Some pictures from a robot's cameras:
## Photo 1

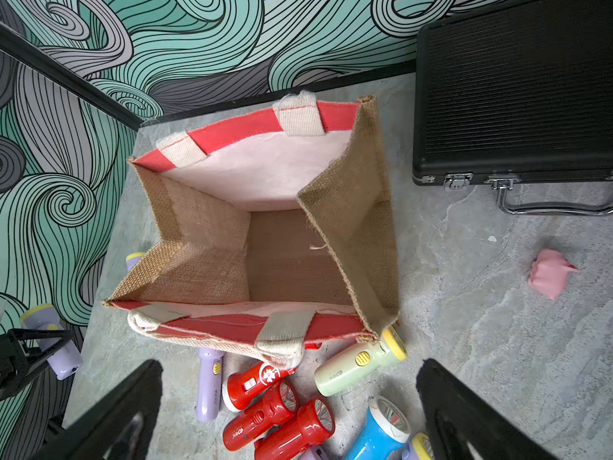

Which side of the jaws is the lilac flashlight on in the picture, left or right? Left
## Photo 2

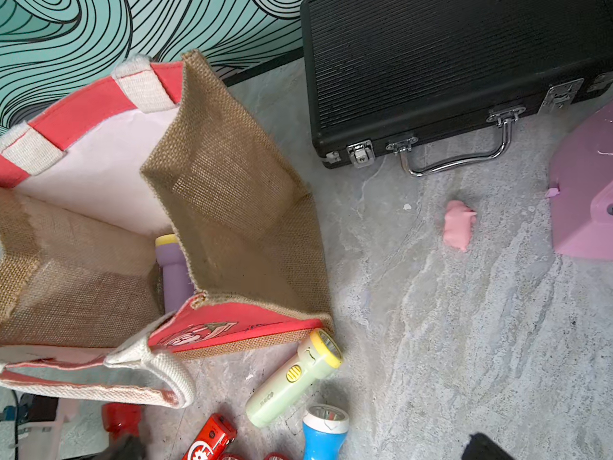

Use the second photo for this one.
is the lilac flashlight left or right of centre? Left
